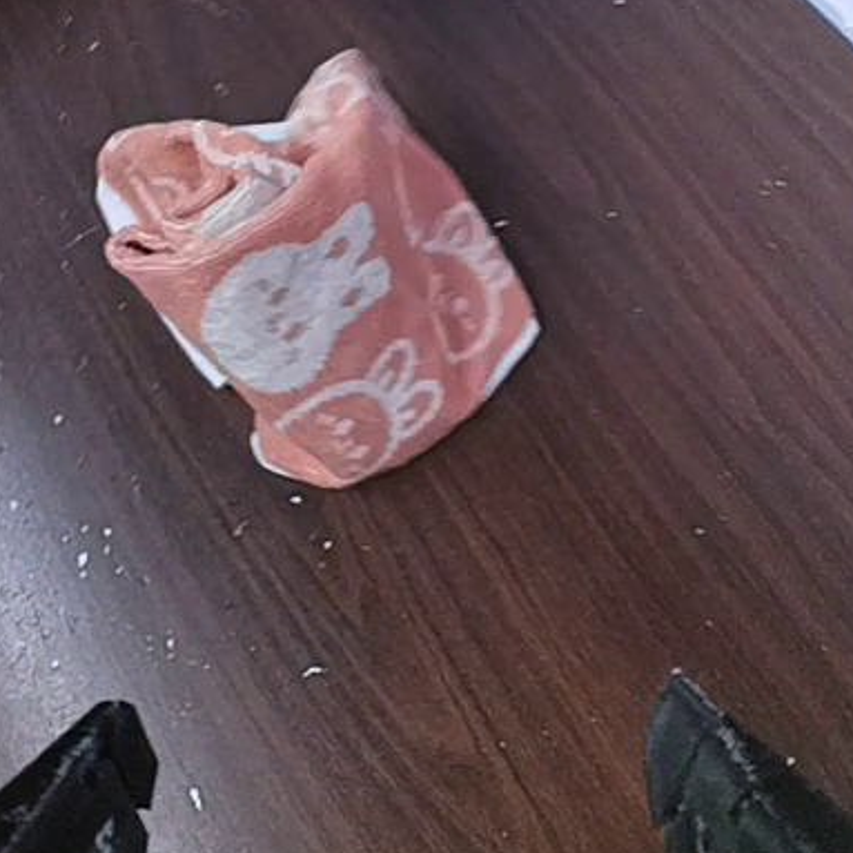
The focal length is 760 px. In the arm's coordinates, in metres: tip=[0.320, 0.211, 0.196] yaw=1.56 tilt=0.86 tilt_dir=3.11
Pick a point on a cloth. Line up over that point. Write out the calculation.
Cloth: at (321, 257)
Spot straight below the gripper: (389, 706)
Offset right in the picture: about -0.020 m
Offset up in the picture: about 0.135 m
Picture right, in the arm's axes = (cos(yaw), sin(yaw)) = (cos(1.56), sin(1.56)) = (0.011, 1.000)
Picture up, in the arm's axes = (-sin(yaw), cos(yaw)) = (-1.000, 0.011)
Move = offset right * picture right + offset up * picture up = -0.020 * (0.011, 1.000) + 0.135 * (-1.000, 0.011) = (-0.135, -0.019) m
Target = tip + move = (0.320, 0.211) + (-0.135, -0.019) = (0.185, 0.192) m
Length of the move = sqrt((-0.135)^2 + (-0.019)^2) = 0.136 m
Lined up before the move (within 0.02 m)? 0.136 >= 0.02, so no
